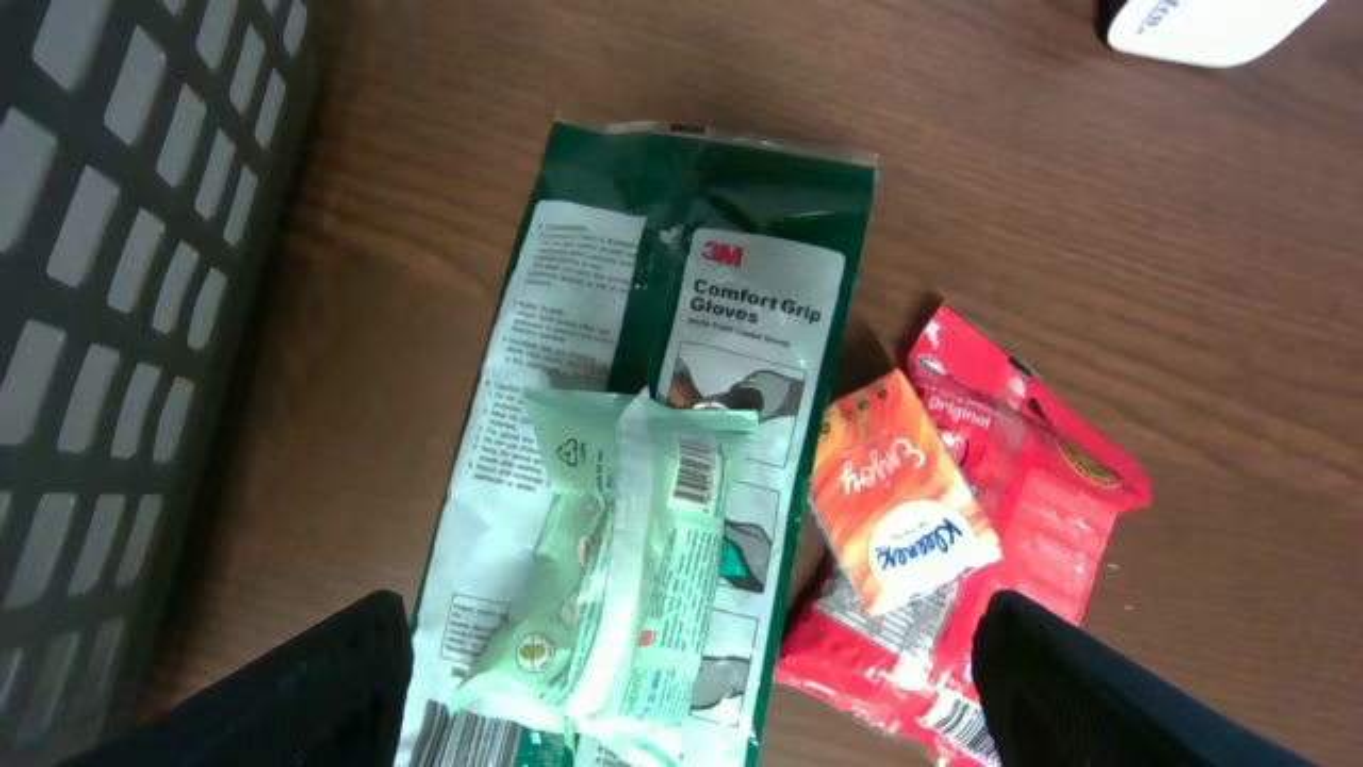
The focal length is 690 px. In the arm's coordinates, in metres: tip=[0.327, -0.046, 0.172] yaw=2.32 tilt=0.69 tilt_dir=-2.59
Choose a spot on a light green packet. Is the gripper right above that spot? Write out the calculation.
Light green packet: pixel (588, 661)
Spot straight below the gripper: (619, 578)
Error right in the image ≈ -0.008 m
Error up in the image ≈ -0.026 m
Image right, in the arm's axes = (cos(yaw), sin(yaw)) = (cos(2.32), sin(2.32)) = (-0.681, 0.732)
Image up, in the arm's axes = (-sin(yaw), cos(yaw)) = (-0.732, -0.681)
Move = error right × image right + error up × image up = -0.008 × (-0.681, 0.732) + (-0.026) × (-0.732, -0.681) = (0.024, 0.012) m
New position = tip + move = (0.327, -0.046) + (0.024, 0.012) = (0.351, -0.034) m
Length of the move = √(0.024² + 0.012²) = 0.027 m
Lined up (within 0.02 m)? 0.027 ≥ 0.02, so no
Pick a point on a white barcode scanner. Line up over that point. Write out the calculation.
White barcode scanner: pixel (1204, 33)
Spot straight below the gripper: (619, 578)
Error right in the image ≈ 0.278 m
Error up in the image ≈ 0.252 m
Image right, in the arm's axes = (cos(yaw), sin(yaw)) = (cos(2.32), sin(2.32)) = (-0.681, 0.732)
Image up, in the arm's axes = (-sin(yaw), cos(yaw)) = (-0.732, -0.681)
Move = error right × image right + error up × image up = 0.278 × (-0.681, 0.732) + 0.252 × (-0.732, -0.681) = (-0.374, 0.032) m
New position = tip + move = (0.327, -0.046) + (-0.374, 0.032) = (-0.047, -0.014) m
Length of the move = √((-0.374)² + 0.032²) = 0.375 m
Lined up to begin with (within 0.02 m)? 0.375 ≥ 0.02, so no
